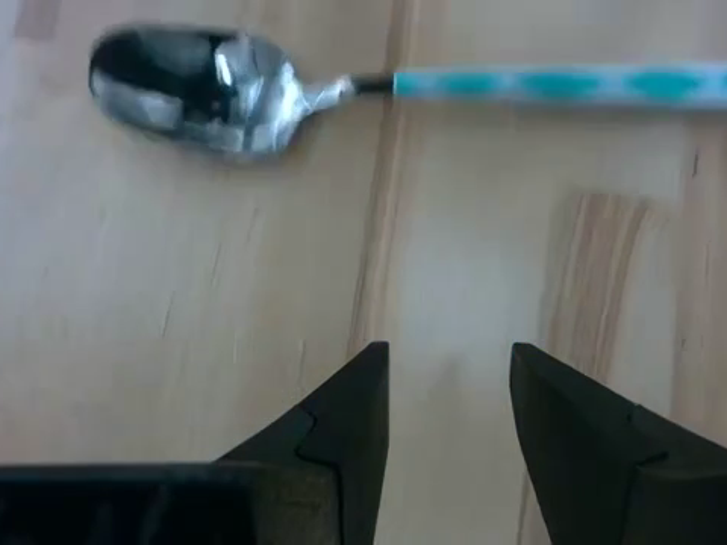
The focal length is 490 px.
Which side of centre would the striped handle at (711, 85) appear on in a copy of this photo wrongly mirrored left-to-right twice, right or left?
Right.
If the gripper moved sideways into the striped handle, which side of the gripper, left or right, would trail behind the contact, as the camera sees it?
Left.
